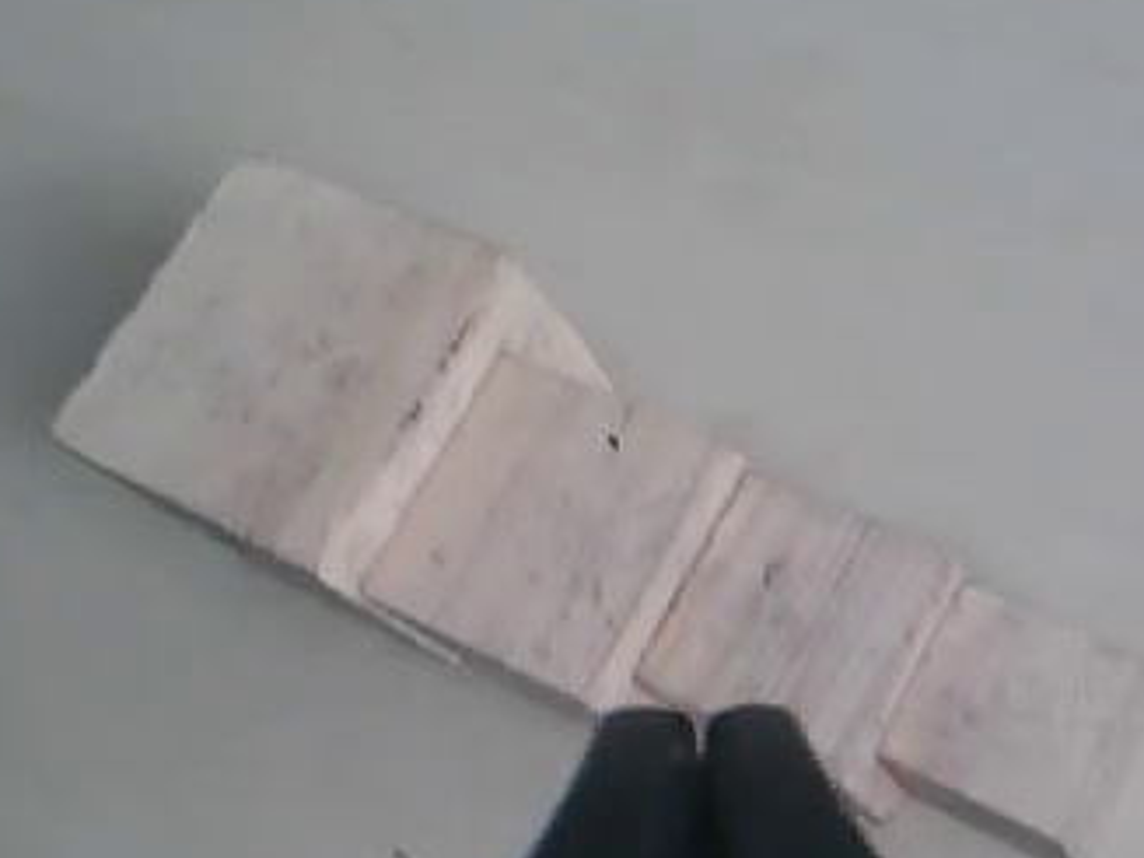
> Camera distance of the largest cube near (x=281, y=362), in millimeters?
The depth is 369 millimeters.
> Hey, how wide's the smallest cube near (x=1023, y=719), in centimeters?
Something like 4.6 centimeters.
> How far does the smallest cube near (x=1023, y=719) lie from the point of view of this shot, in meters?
It's 0.334 meters away.
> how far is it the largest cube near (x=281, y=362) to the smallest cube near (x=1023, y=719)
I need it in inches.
~6.7 inches
